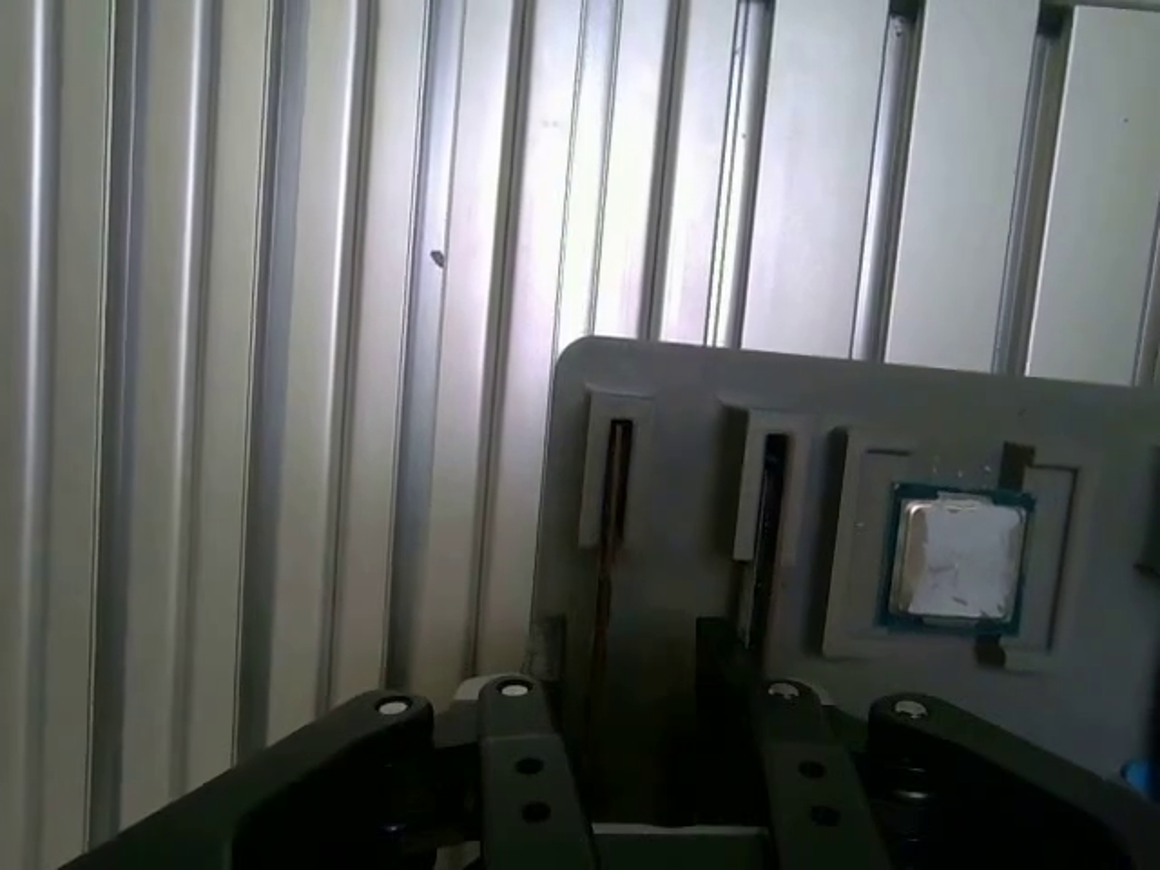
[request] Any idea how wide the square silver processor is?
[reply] Approximately 32mm
